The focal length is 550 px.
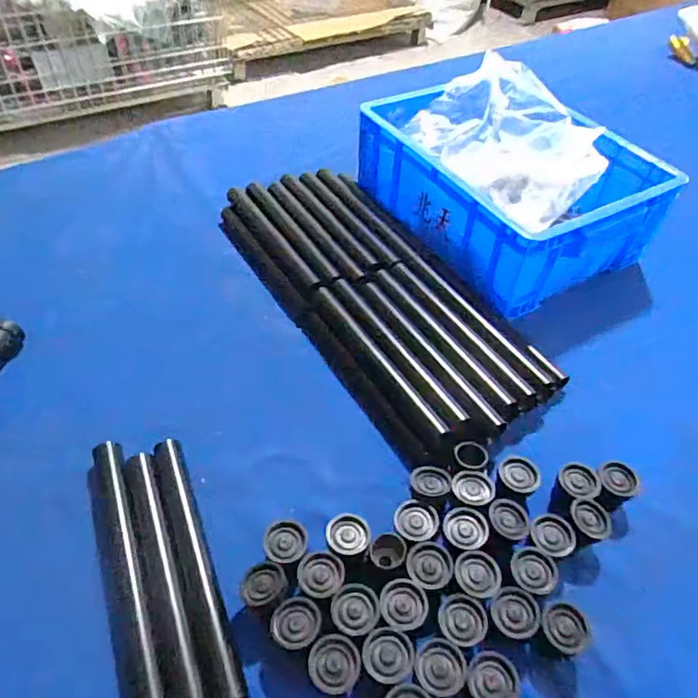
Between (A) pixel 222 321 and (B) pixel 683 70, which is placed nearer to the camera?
(A) pixel 222 321

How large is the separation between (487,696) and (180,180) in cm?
74.9

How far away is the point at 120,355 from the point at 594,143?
0.63 metres

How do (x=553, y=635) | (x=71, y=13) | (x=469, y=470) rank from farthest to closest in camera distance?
(x=71, y=13), (x=469, y=470), (x=553, y=635)

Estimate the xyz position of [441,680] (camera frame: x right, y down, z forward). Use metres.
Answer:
(0.064, 0.227, 0.379)

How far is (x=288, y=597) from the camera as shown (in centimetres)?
41.1

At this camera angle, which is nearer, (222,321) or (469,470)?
(469,470)

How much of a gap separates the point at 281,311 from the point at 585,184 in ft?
1.24

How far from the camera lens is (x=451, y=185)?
0.64 metres

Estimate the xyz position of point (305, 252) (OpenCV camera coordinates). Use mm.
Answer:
(-52, -114, 658)

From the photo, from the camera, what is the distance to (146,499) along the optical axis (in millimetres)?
469

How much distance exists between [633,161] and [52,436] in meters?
0.71

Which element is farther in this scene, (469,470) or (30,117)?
(30,117)

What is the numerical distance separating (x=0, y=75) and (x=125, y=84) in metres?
0.40

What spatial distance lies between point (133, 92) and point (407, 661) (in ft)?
7.32

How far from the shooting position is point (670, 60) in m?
1.15

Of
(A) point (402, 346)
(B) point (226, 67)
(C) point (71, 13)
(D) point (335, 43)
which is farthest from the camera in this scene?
(D) point (335, 43)

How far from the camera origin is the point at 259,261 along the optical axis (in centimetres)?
67.5

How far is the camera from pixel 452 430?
0.50m

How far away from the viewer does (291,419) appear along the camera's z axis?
0.56 meters

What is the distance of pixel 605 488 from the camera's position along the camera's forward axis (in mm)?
484

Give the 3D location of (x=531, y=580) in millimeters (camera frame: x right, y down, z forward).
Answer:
(141, 179, 428)

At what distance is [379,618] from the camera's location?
404mm
